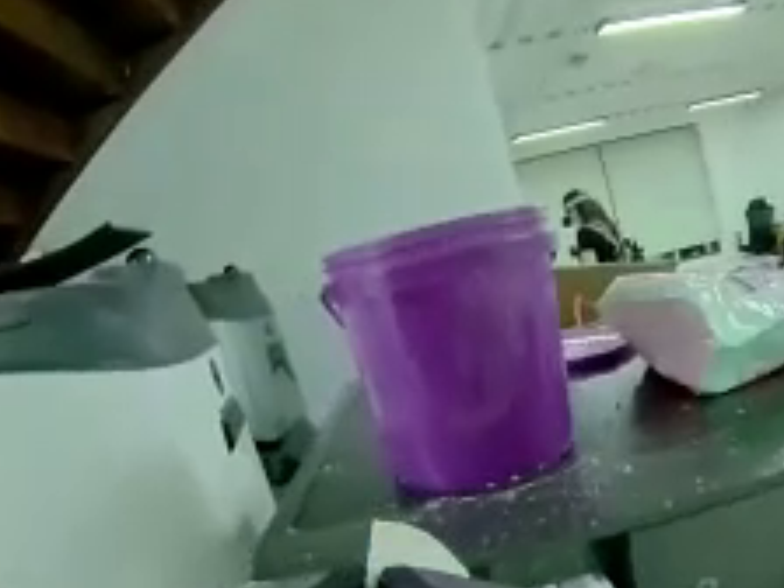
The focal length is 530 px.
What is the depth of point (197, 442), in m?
0.519
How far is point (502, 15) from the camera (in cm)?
324.5
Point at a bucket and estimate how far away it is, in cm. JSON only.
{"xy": [456, 351], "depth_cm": 30.8}
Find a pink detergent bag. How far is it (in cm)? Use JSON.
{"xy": [761, 313], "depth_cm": 33.7}
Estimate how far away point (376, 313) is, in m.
0.323
